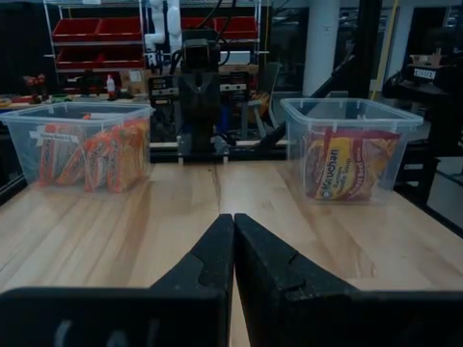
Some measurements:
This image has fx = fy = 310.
Does the red Maruchan packet located at (x=349, y=154) measure less than 0.073 metres from side to side?
A. No
B. Yes
A. No
